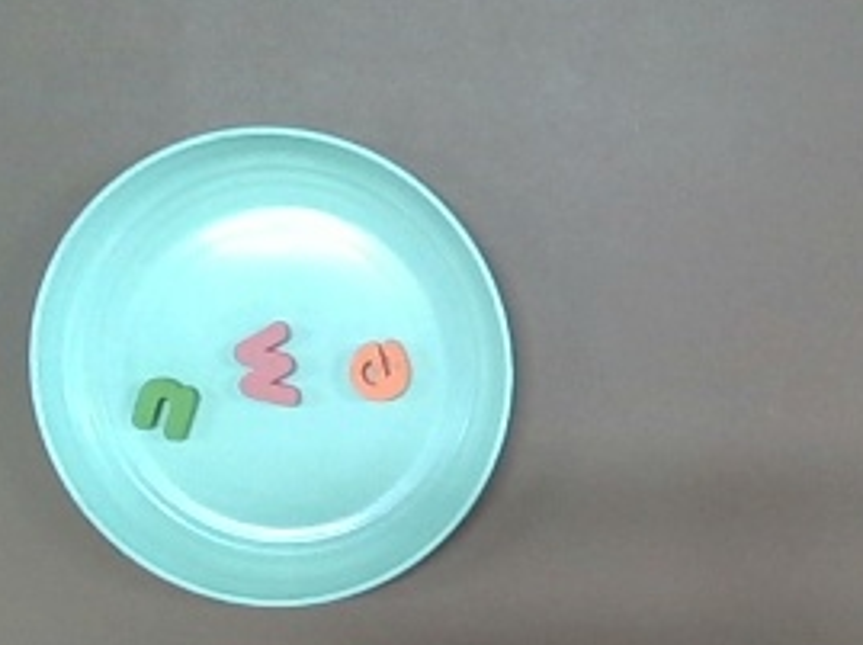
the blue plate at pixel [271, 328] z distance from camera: 52.8 cm
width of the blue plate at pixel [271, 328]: 19.7 cm
